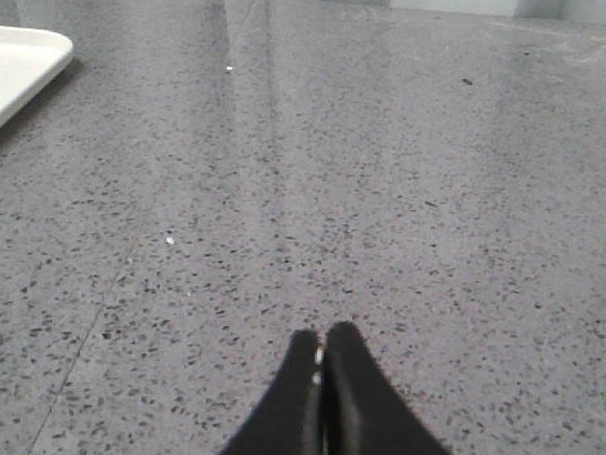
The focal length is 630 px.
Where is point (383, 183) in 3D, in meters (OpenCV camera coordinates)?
(0.039, -0.021, 0.304)

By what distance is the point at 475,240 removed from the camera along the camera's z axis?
267 mm

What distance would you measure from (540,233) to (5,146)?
0.252 m

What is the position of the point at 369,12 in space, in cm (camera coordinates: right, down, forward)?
(5.9, -19.3, 56.1)

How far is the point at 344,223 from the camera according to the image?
0.272m

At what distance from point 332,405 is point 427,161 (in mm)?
253

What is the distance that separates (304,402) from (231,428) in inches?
4.05

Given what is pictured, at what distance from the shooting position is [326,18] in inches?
21.09

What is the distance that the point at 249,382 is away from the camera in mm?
196

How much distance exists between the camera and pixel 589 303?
0.237 metres

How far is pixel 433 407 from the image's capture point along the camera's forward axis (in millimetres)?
192

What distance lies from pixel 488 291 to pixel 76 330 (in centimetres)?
14.6

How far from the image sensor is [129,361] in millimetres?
200

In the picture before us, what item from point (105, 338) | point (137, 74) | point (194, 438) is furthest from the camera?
point (137, 74)

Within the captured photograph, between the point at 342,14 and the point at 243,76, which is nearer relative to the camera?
the point at 243,76

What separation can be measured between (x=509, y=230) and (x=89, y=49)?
305mm

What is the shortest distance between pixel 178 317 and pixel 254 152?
12.6cm

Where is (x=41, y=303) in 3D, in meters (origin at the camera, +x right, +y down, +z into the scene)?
(-0.088, 0.025, 0.220)

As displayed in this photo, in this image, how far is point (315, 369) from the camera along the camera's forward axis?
0.314 ft

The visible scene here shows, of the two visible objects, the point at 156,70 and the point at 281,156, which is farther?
the point at 156,70

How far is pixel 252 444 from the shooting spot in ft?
0.255

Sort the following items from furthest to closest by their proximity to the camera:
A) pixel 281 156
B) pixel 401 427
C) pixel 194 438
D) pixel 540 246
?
pixel 281 156 → pixel 540 246 → pixel 194 438 → pixel 401 427

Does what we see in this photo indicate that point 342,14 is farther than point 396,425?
Yes
